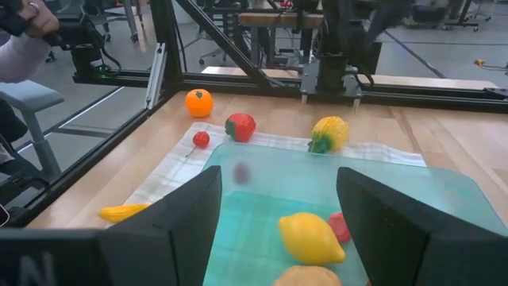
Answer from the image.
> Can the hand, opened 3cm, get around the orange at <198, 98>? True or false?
false
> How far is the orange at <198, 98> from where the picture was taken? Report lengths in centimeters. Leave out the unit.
47.0
